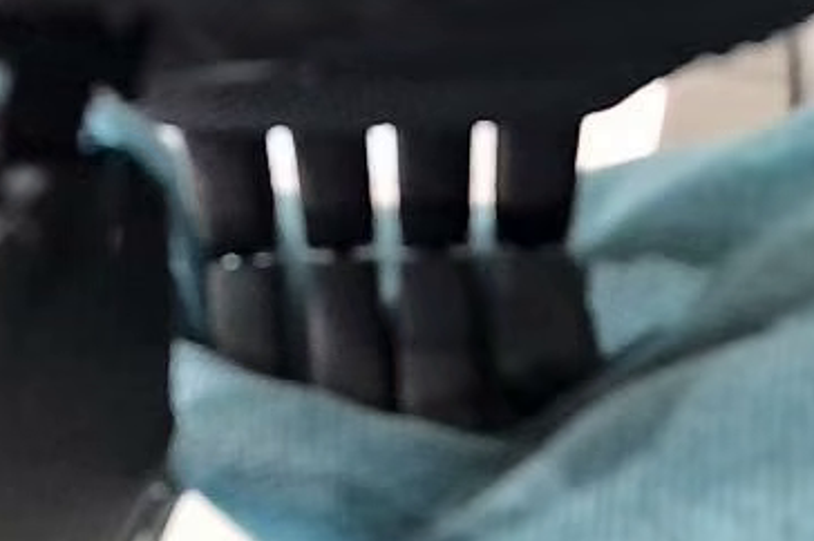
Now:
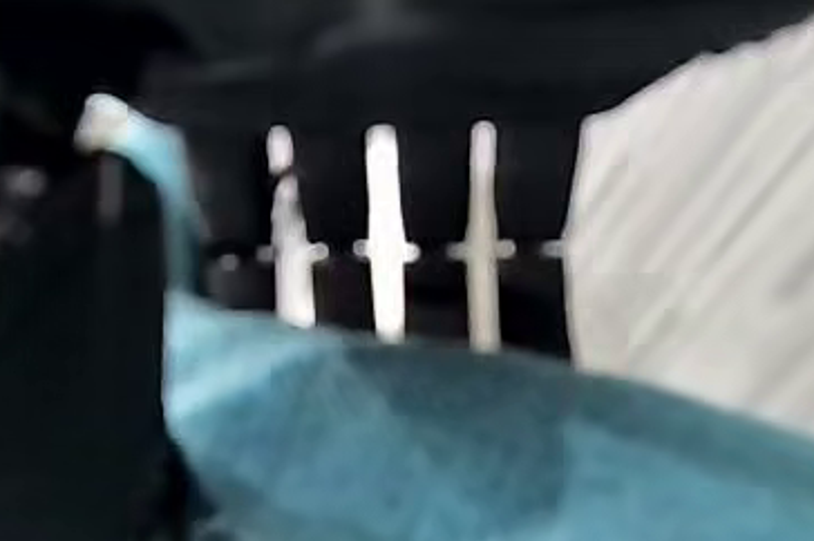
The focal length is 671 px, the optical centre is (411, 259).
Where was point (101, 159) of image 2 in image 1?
on the gripper
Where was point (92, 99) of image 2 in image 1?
on the gripper
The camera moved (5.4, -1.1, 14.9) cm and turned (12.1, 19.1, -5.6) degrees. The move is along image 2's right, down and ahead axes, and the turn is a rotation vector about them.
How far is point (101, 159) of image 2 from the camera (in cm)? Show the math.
In image 1: it moves with the camera, so can't triangulate
Estimated depth ≈ 7.5 cm
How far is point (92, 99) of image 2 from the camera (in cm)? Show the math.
In image 1: it moves with the camera, so can't triangulate
Estimated depth ≈ 7.5 cm
